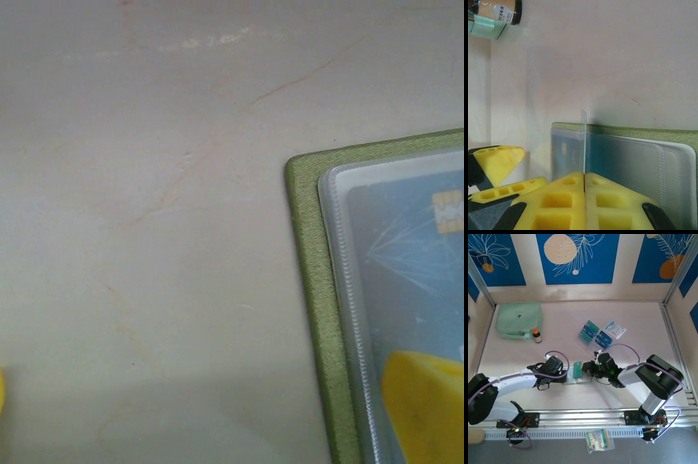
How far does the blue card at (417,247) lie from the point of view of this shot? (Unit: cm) Around 10.0 cm.
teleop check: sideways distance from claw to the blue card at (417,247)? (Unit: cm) 6.0 cm right.
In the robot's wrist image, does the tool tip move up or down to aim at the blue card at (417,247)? Up.
